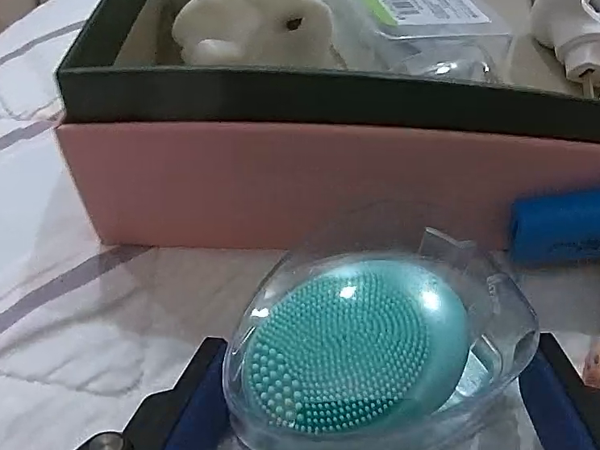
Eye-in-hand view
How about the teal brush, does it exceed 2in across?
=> no
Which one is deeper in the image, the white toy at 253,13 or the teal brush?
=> the white toy
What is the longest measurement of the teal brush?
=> 2in
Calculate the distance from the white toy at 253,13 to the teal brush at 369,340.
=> 4in
